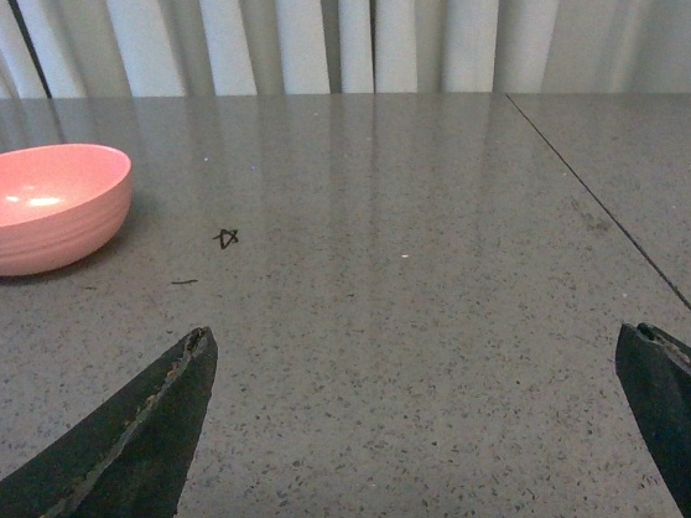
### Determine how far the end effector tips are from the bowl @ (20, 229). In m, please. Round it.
0.28

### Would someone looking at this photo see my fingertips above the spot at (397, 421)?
yes

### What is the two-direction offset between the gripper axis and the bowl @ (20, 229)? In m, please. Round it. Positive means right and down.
-0.21, 0.08

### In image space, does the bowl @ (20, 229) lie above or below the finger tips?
above

